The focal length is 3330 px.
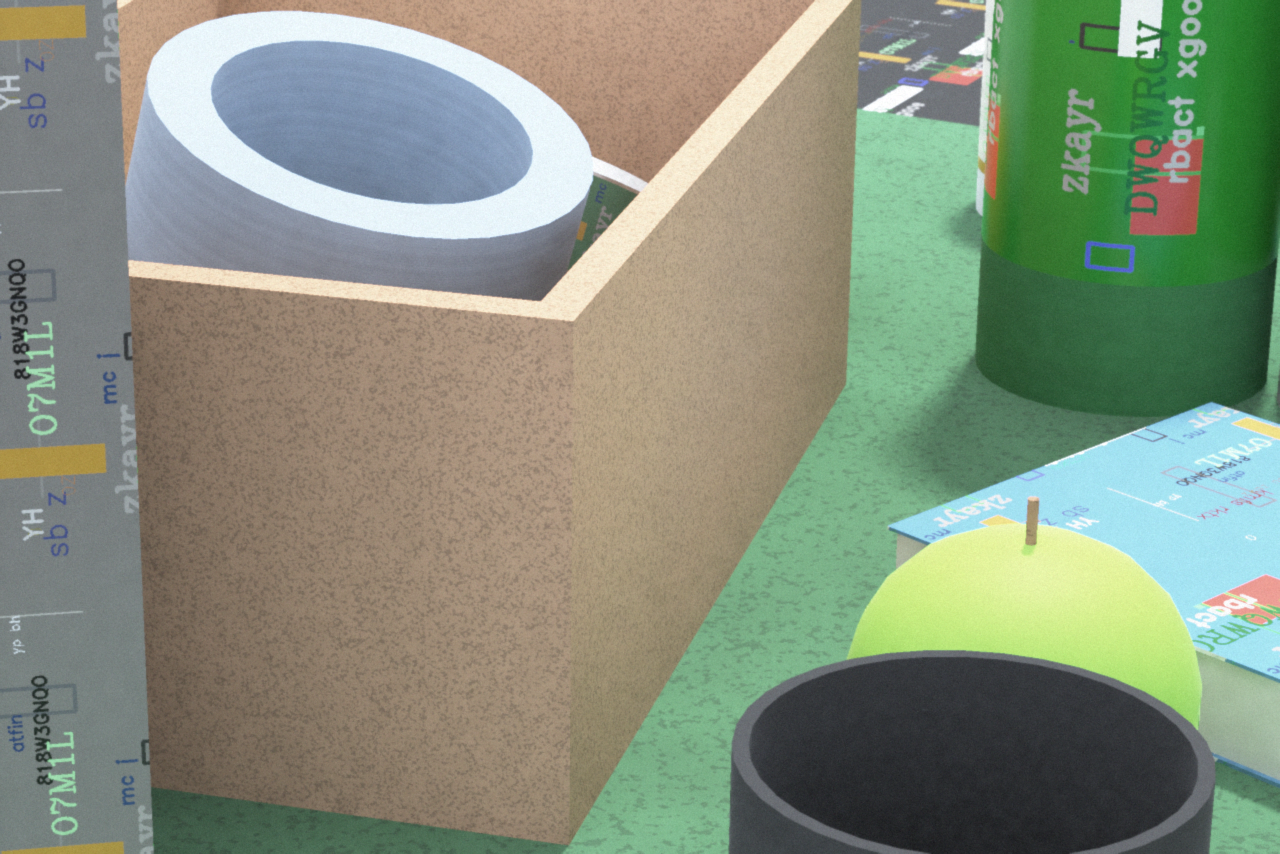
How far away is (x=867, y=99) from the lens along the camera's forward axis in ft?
11.842

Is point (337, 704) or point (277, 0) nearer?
point (337, 704)

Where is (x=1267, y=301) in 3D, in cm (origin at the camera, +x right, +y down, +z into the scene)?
(18.5, -3.7, 98.1)

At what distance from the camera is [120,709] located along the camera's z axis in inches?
25.76

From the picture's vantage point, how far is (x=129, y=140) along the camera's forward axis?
0.931 metres

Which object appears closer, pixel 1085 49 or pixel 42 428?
pixel 42 428

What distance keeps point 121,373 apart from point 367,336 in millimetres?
74

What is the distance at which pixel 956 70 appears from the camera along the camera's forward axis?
3728mm

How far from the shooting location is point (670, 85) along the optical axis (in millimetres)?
963

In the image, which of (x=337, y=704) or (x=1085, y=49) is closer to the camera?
(x=337, y=704)

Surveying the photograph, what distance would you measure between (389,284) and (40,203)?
0.132 metres

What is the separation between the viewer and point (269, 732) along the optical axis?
73.0 cm

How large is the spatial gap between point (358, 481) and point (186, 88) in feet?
0.375

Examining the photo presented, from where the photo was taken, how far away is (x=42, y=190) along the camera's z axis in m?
0.614

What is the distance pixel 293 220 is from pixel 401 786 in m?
0.126

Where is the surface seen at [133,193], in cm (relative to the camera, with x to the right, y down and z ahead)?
(-11.6, -5.3, 76.2)

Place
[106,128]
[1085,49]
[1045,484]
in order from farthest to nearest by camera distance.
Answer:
[1085,49], [1045,484], [106,128]

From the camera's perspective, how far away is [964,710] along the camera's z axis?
2.070ft

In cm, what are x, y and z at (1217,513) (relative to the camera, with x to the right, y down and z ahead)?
(14.4, 2.2, 83.2)

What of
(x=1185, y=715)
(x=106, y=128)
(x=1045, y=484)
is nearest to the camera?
(x=106, y=128)

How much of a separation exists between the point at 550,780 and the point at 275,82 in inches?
7.52

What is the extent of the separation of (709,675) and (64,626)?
0.203 meters

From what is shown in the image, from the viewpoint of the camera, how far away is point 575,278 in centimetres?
70.2
